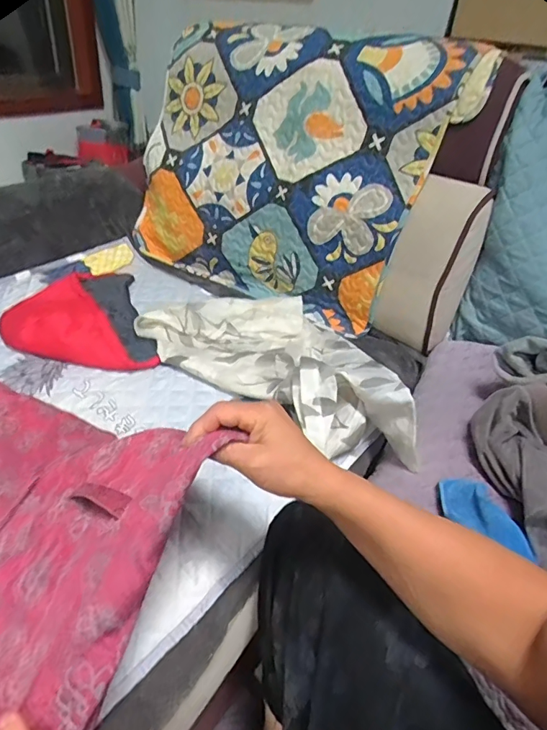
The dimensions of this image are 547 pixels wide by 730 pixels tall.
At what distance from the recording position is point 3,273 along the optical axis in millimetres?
1026

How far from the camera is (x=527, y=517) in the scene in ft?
1.92

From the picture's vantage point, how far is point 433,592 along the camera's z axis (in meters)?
0.39

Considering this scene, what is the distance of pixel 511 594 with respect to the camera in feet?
1.20

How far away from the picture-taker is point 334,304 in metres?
1.03

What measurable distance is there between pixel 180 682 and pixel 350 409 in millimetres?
404

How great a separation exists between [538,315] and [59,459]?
82.8 cm

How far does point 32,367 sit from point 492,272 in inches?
33.96

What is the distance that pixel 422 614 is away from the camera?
40.1cm

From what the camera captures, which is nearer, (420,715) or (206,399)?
(420,715)

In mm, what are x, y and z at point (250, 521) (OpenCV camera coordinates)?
(-29, 198, 597)

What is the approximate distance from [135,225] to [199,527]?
0.95m

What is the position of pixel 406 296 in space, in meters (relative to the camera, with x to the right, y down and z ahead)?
(0.285, -0.148, 1.016)

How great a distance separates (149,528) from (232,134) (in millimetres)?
993

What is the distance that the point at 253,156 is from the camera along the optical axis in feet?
3.54

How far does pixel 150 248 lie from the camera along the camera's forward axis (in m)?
1.28

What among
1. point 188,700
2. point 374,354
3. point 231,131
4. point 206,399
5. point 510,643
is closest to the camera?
point 510,643

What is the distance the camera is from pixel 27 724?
36.5 cm

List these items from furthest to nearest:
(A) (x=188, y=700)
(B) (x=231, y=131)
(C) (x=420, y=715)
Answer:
(B) (x=231, y=131) → (A) (x=188, y=700) → (C) (x=420, y=715)

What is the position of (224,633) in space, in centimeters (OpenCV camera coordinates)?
(-5.4, 29.6, 52.2)

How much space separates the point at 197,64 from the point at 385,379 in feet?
3.16

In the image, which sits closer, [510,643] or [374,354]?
[510,643]

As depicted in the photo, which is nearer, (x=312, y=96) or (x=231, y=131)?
(x=312, y=96)
